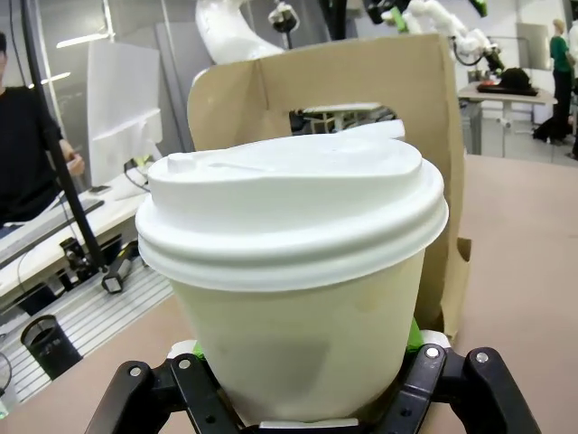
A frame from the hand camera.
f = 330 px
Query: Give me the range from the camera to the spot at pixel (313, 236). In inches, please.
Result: 2.4 in
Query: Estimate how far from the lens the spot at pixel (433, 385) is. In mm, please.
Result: 82 mm
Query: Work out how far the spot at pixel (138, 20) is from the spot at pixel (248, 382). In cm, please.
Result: 361.7 cm
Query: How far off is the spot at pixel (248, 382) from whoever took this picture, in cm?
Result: 8.5 cm
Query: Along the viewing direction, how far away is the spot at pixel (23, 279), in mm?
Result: 595 mm
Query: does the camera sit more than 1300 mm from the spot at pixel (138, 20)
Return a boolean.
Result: true
